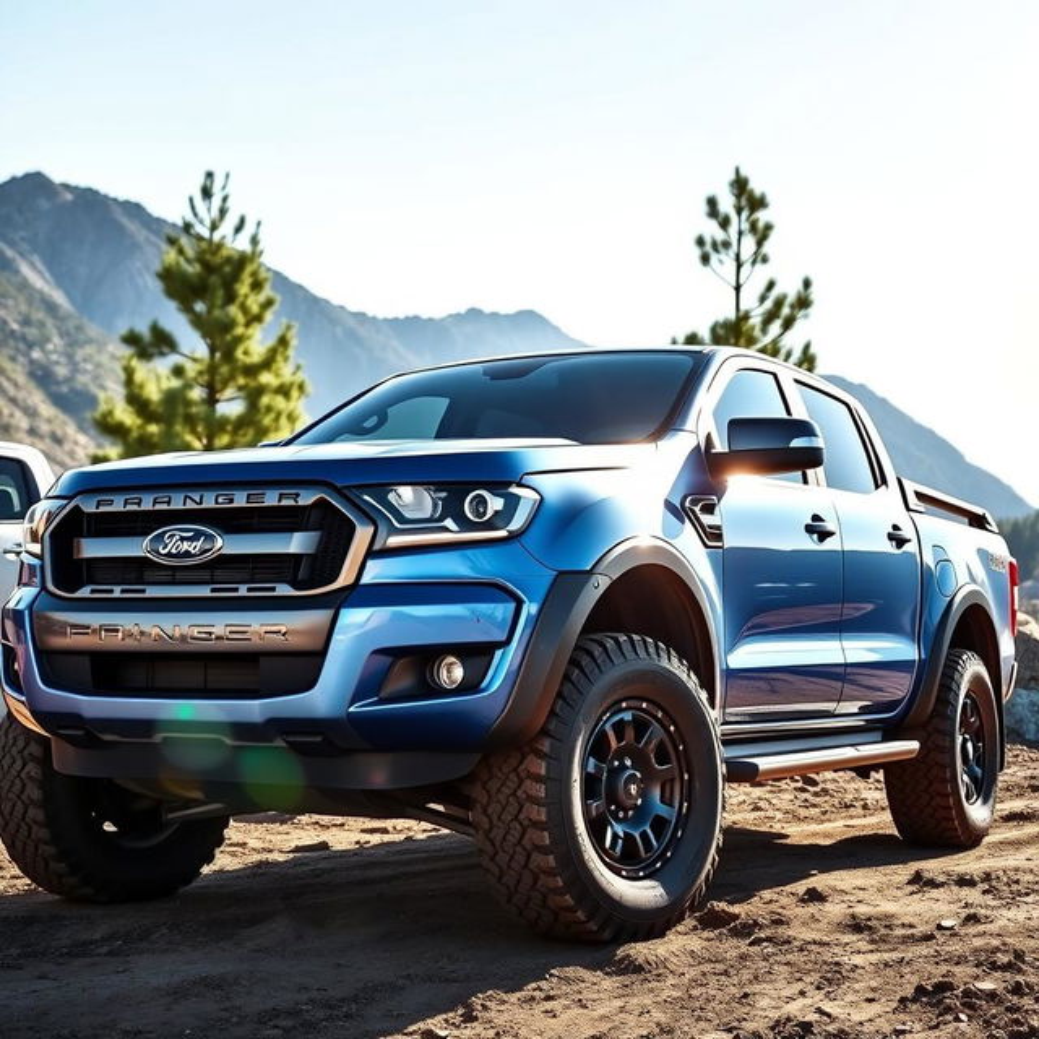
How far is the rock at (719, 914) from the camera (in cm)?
491.8
